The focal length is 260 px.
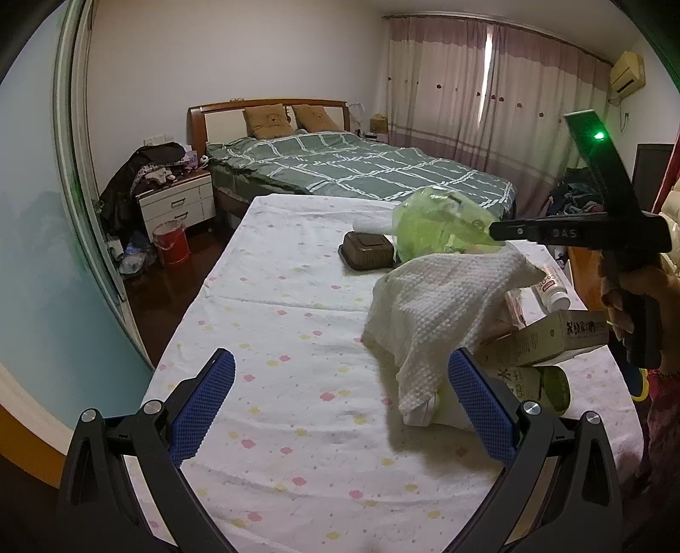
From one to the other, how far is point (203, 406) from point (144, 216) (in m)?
1.866

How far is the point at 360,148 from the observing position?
2.155 m

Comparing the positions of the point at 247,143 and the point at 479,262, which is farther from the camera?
the point at 247,143

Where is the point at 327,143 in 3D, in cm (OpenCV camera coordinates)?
(-9.2, -125.2, 216.0)

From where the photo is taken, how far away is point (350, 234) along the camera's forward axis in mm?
366

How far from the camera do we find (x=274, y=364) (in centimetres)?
22.6

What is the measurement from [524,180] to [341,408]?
125.10 inches

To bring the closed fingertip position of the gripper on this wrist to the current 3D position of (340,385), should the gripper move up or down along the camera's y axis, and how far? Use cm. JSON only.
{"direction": "down", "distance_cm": 5.6}

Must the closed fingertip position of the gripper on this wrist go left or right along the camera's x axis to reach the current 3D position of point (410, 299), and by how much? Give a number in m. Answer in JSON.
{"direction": "right", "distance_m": 0.059}

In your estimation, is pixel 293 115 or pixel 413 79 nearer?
pixel 293 115

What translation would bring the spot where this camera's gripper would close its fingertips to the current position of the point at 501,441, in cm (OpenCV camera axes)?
(5.2, 1.6, -7.2)

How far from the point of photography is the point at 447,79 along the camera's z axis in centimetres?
226.4

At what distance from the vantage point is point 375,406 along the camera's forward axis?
7.81 inches

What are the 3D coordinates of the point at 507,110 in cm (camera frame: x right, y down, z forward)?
(191.5, -190.7, 199.9)

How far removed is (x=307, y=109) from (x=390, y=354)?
2738mm

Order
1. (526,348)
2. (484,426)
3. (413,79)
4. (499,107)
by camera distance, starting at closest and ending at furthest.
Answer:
(484,426)
(526,348)
(499,107)
(413,79)

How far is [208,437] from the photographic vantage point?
16.1 cm

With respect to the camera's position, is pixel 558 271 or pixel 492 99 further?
pixel 492 99

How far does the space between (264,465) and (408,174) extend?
1.659 m

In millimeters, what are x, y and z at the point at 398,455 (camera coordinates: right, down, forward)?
(47, 133, 163)

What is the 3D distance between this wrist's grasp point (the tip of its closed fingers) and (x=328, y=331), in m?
0.134

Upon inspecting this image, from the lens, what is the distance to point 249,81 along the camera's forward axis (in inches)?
69.96

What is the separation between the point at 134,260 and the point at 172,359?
5.657 feet

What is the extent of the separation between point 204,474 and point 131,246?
74.65 inches

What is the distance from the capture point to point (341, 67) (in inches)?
92.73

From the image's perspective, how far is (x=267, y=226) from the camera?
1.416 feet

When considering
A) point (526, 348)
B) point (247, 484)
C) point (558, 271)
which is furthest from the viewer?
point (558, 271)
